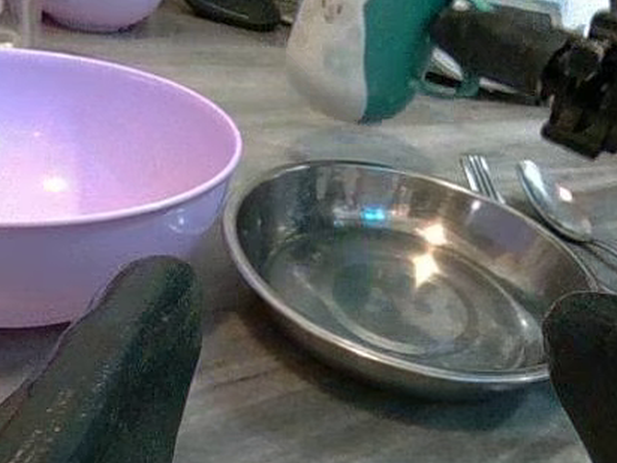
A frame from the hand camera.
Q: Which of the metal spoon near (572, 210) and the point at (457, 228) is the camera farther from?
A: the metal spoon near (572, 210)
Q: Which of the point at (496, 286) and the point at (577, 424) is the camera farther from?
A: the point at (496, 286)
Q: Which of the point at (50, 264) and the point at (466, 123) is the camera farther from?
A: the point at (466, 123)
Q: Which of the point at (36, 379) and the point at (349, 141) is the camera farther from?
A: the point at (349, 141)
Q: Could you tell me how far apart the metal spoon near (572, 210) and the point at (36, 379) really are in centimeters?
A: approx. 35.6 centimetres
Q: What distance is there between the point at (466, 123) and the point at (349, 141) in centimeters?
A: approx. 15.2 centimetres
